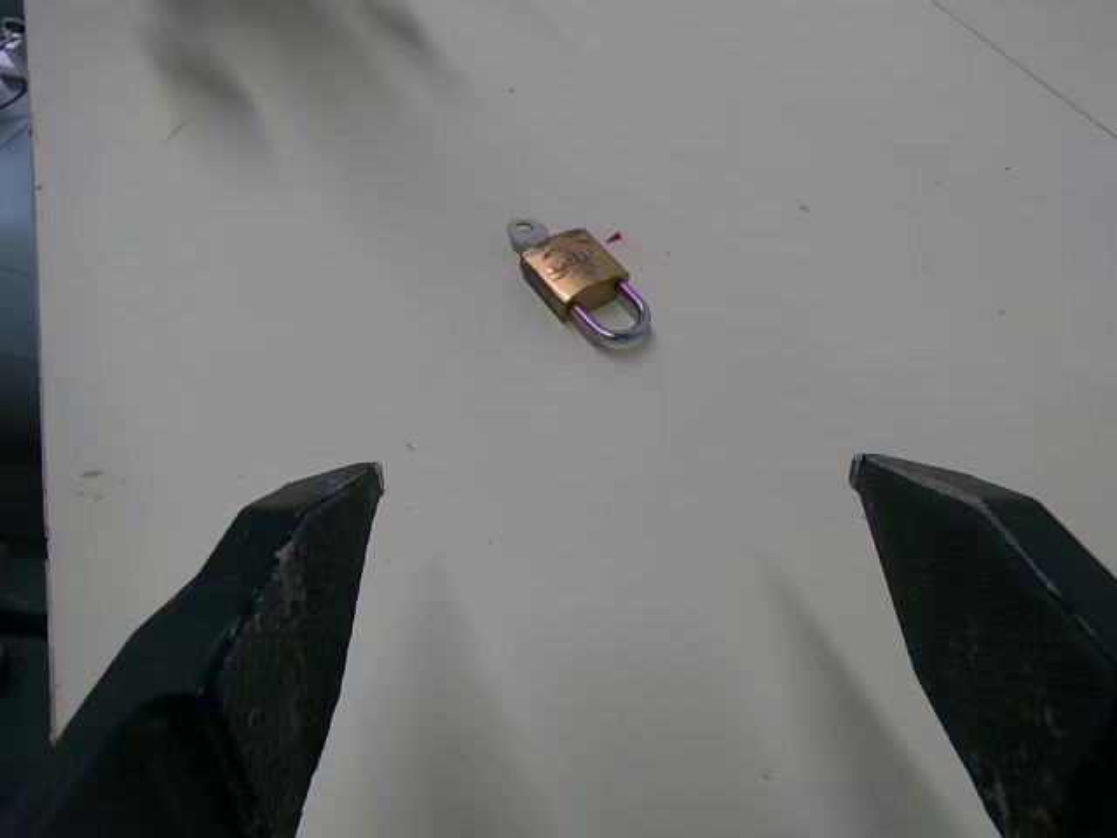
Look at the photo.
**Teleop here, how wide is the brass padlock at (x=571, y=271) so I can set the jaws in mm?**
24 mm

